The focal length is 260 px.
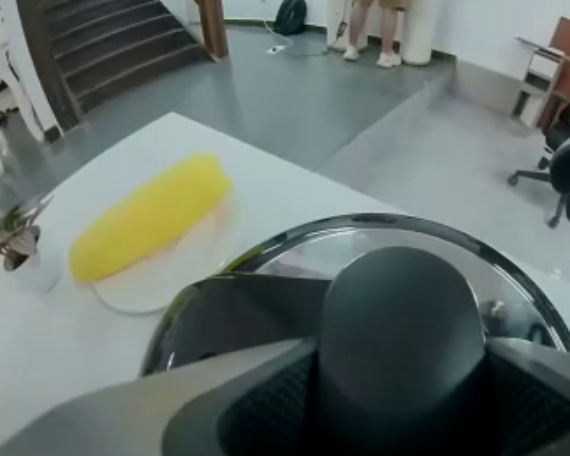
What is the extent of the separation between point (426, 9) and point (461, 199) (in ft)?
5.283

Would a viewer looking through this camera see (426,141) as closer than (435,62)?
Yes

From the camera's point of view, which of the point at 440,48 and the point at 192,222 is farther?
the point at 440,48

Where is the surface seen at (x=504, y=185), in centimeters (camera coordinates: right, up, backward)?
(123.5, 24.1, -116.3)

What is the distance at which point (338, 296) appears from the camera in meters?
0.110

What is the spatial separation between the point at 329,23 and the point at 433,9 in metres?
0.943

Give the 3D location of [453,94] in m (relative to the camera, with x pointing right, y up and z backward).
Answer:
(1.430, 1.246, -1.892)

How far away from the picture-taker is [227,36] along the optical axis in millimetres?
2927

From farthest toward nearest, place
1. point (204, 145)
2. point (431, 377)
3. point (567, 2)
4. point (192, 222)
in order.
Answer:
point (567, 2)
point (204, 145)
point (192, 222)
point (431, 377)

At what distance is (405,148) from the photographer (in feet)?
4.876

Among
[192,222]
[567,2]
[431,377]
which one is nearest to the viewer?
[431,377]

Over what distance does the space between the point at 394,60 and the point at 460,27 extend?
734mm

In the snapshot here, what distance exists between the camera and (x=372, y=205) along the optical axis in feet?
0.826

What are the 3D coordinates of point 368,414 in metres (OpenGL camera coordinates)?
(0.024, -0.067, -0.083)

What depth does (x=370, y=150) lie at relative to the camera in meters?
1.343

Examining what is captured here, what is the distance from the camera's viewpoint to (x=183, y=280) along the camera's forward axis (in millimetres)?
234

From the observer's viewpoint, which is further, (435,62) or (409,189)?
(435,62)

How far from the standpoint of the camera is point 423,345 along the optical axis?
8.8 cm

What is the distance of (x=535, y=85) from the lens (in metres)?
1.190

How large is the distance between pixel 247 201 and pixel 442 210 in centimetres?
119.8

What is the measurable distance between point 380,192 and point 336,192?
1.136 m

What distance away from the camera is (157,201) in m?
0.243

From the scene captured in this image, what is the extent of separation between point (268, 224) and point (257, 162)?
0.320ft
